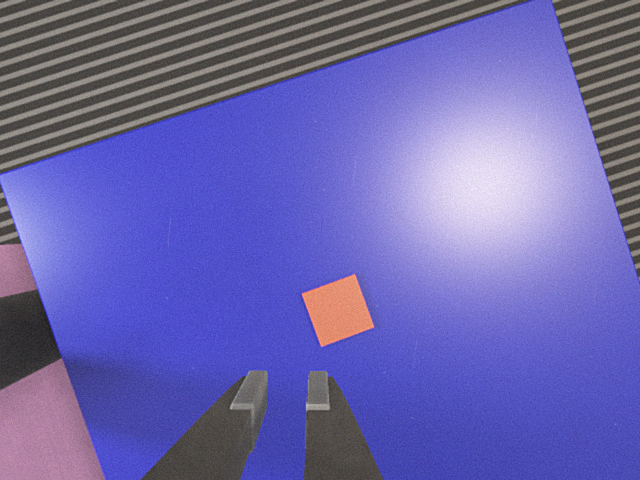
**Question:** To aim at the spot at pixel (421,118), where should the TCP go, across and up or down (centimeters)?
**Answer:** 10.0 centimetres to the right, 15.8 centimetres up

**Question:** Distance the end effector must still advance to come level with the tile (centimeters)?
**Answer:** 25.9 centimetres

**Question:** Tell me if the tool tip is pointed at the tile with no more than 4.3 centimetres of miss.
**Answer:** yep

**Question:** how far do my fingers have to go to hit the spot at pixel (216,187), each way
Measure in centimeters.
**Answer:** 8.0 centimetres to the left, 9.7 centimetres up, 25.8 centimetres forward

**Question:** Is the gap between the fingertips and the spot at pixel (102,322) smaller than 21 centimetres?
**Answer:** nope

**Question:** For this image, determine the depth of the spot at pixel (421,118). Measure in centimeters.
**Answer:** 41.6 centimetres

